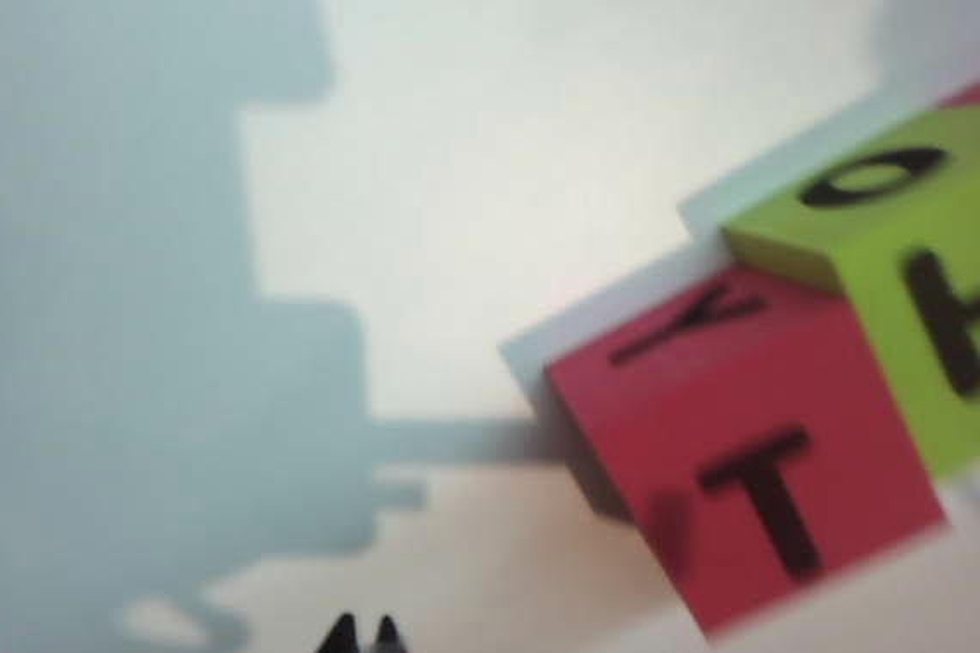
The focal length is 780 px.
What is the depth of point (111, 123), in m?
0.17
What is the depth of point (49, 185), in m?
0.17
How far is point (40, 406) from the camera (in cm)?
18.2
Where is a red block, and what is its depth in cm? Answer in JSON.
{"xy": [740, 418], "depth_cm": 14.1}
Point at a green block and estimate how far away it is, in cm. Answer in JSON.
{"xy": [878, 228], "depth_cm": 13.1}
